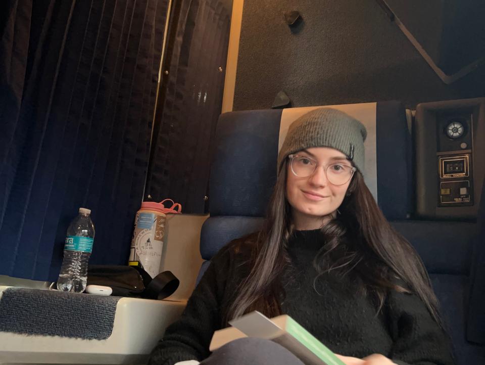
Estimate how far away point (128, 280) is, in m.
1.359
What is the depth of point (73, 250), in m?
1.369
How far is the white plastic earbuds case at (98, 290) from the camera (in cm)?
117.3
